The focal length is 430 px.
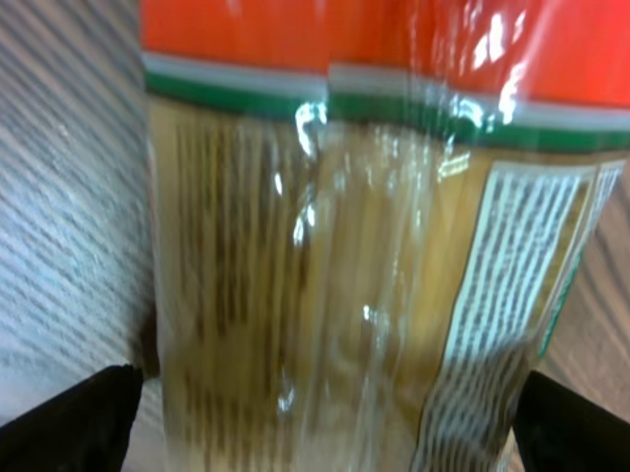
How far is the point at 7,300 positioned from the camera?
0.094 meters

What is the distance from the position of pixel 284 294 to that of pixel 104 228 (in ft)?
0.141

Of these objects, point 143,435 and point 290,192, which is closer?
point 290,192

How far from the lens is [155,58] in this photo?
7.4 centimetres

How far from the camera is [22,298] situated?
9.4 cm

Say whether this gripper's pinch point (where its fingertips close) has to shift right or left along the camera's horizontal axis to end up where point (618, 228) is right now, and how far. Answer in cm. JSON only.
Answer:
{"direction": "right", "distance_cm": 7.0}

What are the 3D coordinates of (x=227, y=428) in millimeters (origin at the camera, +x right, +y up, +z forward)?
(-17, -38, 84)

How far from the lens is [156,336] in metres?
0.101

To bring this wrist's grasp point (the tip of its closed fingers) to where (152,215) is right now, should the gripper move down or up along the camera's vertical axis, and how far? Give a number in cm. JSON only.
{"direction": "up", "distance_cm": 3.9}

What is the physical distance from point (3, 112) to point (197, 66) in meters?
0.040

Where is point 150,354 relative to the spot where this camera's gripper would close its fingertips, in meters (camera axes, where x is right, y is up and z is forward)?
(-0.041, 0.006, 0.008)

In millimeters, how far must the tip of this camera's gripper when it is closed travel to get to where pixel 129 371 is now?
45

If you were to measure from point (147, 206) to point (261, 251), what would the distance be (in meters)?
0.031

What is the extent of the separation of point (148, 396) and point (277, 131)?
3.03 inches

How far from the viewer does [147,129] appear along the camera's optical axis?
0.082 metres

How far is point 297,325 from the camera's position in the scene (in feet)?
0.250

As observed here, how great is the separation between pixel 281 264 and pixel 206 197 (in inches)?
0.69

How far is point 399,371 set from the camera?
0.079 meters

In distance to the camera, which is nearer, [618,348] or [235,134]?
[235,134]

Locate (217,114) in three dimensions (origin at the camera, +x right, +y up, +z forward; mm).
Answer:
(-16, 20, 71)

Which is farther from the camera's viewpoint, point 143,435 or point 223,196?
point 143,435

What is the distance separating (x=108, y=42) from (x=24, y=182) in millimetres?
33

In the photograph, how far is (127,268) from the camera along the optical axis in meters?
0.093

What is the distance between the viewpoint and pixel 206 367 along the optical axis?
0.269ft

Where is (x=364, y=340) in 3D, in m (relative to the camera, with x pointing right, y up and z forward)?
(0.009, -0.019, 0.077)
